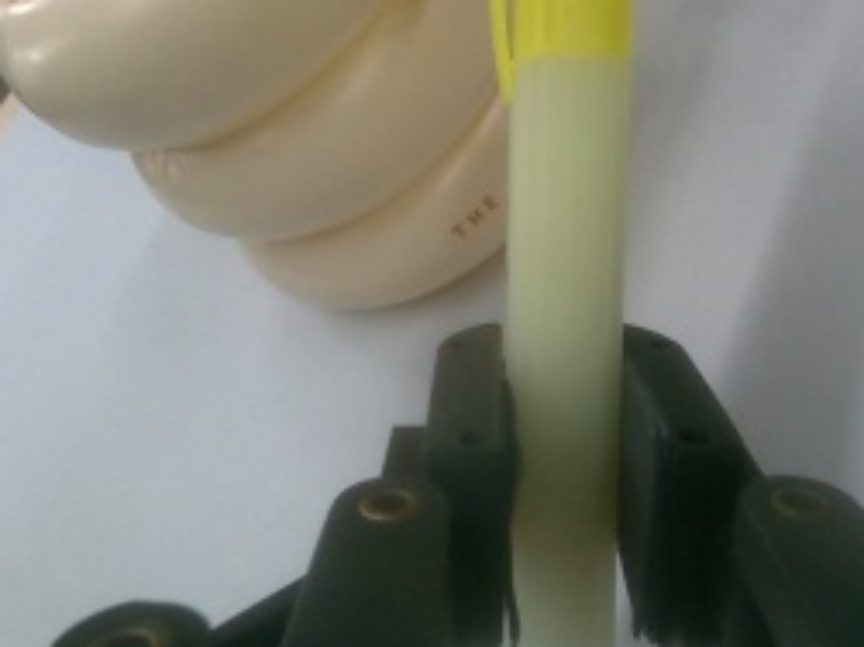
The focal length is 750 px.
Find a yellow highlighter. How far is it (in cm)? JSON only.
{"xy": [566, 53], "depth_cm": 8.0}
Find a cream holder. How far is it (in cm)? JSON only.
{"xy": [280, 73], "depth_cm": 12.7}
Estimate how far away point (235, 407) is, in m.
0.207
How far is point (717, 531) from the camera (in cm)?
7.6
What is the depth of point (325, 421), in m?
0.189
